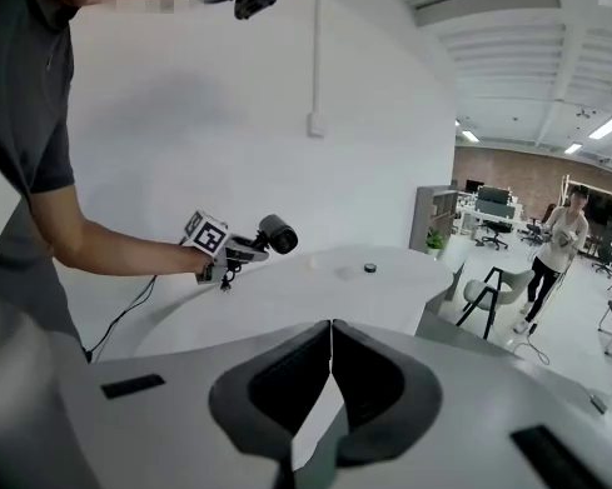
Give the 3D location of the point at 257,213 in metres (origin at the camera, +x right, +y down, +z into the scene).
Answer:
(-0.193, -0.120, 0.732)

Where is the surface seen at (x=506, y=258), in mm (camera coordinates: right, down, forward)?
(3714, 382, 2390)

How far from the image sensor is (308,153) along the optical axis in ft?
2.48

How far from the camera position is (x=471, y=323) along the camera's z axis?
153.2 cm

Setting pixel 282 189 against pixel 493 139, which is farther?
pixel 493 139

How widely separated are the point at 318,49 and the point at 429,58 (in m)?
1.28

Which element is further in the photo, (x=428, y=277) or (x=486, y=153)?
(x=486, y=153)

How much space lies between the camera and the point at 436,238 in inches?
53.31

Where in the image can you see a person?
(553, 249)

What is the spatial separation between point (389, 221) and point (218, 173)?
111.1 centimetres

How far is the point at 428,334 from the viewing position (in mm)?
1210

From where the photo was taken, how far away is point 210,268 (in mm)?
430

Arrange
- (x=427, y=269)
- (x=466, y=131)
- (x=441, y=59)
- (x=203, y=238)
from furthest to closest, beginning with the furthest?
(x=466, y=131) > (x=441, y=59) > (x=427, y=269) > (x=203, y=238)

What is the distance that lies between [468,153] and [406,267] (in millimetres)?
5881

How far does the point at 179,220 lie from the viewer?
0.59 meters

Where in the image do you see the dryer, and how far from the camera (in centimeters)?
(278,234), 45.2 centimeters

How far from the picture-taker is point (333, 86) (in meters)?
0.68

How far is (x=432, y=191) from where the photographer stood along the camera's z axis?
123.8 cm

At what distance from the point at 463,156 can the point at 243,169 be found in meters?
6.27
